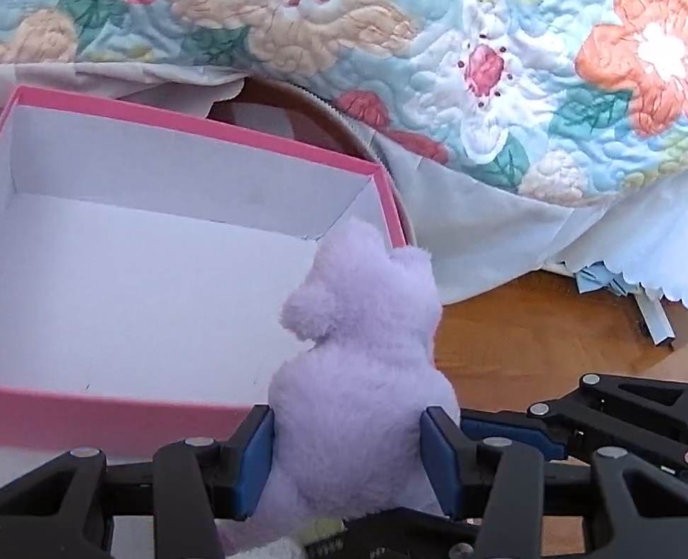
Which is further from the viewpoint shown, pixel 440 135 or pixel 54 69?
pixel 440 135

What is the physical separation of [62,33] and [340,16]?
0.193 metres

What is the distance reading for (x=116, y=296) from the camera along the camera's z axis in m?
0.353

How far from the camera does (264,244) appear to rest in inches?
17.39

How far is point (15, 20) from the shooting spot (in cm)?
27.4

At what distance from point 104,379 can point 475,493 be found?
290 mm

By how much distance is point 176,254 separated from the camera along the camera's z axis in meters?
0.395

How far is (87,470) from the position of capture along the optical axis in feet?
0.258

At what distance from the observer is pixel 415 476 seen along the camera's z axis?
0.134m

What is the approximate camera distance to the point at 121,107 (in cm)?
30.9

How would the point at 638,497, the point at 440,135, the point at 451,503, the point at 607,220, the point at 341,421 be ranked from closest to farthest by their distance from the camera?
the point at 638,497 < the point at 451,503 < the point at 341,421 < the point at 440,135 < the point at 607,220

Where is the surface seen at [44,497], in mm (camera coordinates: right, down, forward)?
(-51, 37, 74)

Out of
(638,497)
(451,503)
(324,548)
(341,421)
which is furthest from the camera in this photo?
(324,548)

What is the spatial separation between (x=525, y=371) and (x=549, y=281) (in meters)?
0.190

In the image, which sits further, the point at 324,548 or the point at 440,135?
the point at 440,135

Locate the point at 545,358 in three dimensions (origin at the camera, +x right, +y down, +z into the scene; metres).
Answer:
(0.240, 0.093, 0.590)

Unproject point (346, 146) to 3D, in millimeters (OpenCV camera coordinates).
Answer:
(2, -106, 410)

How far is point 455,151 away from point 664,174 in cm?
21.3

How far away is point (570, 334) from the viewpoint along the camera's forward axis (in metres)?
0.649

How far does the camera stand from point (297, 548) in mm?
292

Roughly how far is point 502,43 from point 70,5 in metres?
0.312

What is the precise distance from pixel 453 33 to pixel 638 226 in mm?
418

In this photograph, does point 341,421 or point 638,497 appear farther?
point 341,421
